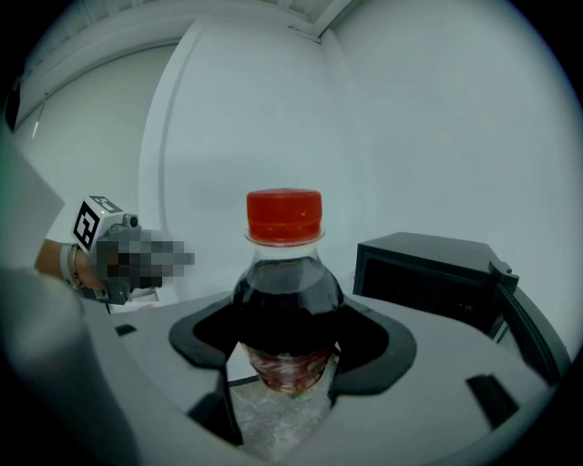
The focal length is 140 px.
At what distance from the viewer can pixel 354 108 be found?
2.035 ft

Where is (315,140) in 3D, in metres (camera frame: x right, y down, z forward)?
(0.126, -0.484, 0.660)

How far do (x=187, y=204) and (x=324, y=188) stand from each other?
64.7cm

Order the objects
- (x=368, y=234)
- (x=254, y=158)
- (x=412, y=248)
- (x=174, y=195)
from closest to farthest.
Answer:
(x=412, y=248), (x=174, y=195), (x=254, y=158), (x=368, y=234)

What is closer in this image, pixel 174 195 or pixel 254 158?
pixel 174 195

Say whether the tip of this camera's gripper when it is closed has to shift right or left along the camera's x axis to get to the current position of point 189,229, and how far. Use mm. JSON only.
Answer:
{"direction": "left", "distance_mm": 398}

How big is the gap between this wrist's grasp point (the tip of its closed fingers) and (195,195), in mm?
557

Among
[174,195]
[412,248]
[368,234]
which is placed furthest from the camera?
[368,234]

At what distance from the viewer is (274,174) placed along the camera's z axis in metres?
0.594

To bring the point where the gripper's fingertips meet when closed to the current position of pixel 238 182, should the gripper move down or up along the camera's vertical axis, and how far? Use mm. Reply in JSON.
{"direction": "up", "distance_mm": 253}

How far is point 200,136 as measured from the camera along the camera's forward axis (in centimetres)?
44.8

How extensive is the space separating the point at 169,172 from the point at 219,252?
1.275ft

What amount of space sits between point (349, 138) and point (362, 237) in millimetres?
580

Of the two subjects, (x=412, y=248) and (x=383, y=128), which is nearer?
(x=412, y=248)

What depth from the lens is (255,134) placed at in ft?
1.765

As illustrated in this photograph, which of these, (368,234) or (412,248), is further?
(368,234)

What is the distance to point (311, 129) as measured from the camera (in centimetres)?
64.7

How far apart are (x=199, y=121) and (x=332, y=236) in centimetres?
86.9

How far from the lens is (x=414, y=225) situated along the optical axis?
489mm

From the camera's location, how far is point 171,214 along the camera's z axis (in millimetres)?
437

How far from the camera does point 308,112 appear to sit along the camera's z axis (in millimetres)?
628

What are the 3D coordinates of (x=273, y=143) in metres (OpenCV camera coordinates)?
(-0.086, -0.405, 0.575)

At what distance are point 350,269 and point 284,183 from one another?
610mm

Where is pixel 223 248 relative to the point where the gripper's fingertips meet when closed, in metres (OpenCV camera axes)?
(-0.277, 0.021, 0.427)

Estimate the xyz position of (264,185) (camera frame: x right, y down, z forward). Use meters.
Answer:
(-0.121, -0.198, 0.581)

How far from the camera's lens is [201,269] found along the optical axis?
1.641 ft

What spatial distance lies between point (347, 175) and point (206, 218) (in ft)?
2.480
